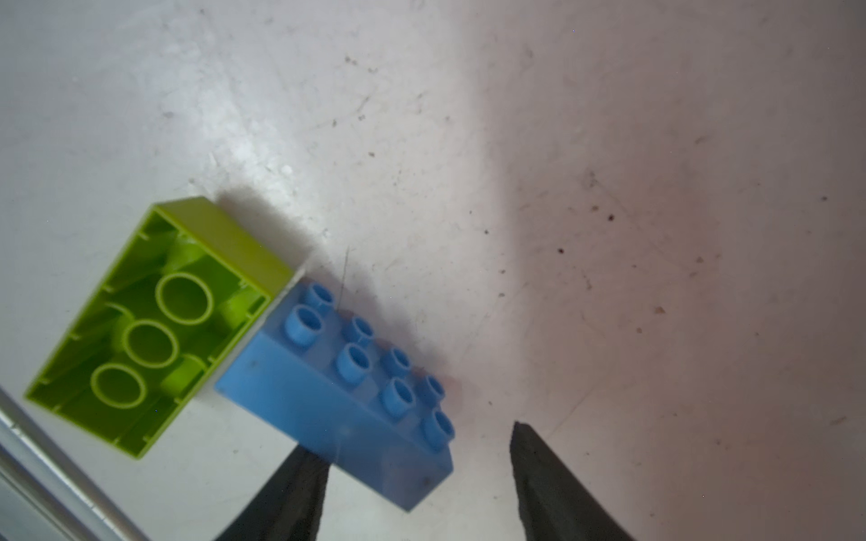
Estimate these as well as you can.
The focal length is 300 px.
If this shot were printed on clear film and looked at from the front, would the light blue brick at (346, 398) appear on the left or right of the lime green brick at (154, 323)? right
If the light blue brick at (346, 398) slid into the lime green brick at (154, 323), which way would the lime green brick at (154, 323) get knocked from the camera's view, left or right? left
